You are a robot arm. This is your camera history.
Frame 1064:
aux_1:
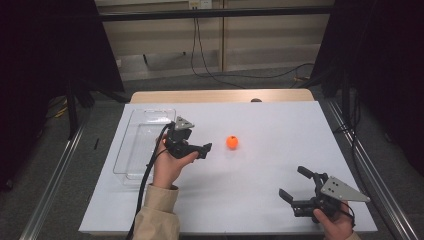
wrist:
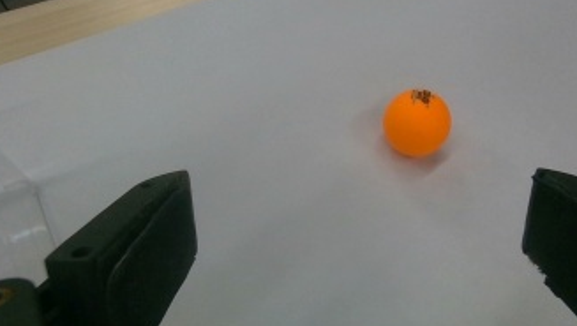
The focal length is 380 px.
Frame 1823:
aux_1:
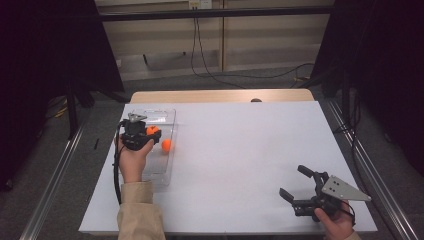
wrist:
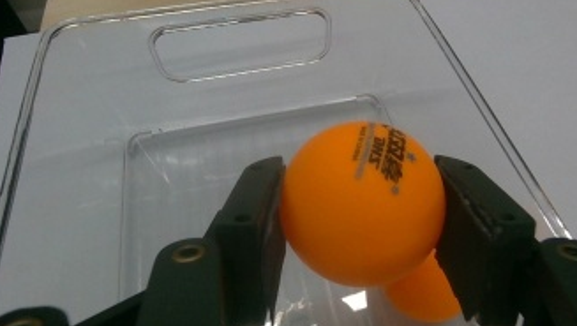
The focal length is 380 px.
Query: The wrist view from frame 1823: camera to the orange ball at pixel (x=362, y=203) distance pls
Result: 70 millimetres from the camera.
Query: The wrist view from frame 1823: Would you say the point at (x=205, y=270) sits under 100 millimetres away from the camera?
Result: yes
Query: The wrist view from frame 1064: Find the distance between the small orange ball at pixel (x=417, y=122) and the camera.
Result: 208 millimetres, roughly.
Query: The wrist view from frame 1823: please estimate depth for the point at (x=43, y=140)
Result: The camera is 235 millimetres from the point at (x=43, y=140).
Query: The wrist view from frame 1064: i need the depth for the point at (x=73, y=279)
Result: Approximately 64 millimetres.
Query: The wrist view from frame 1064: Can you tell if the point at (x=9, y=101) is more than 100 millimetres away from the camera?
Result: yes
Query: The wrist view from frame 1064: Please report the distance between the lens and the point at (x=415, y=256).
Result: Approximately 200 millimetres.
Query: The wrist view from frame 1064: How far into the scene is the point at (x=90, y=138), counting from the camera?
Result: It's about 247 millimetres away.
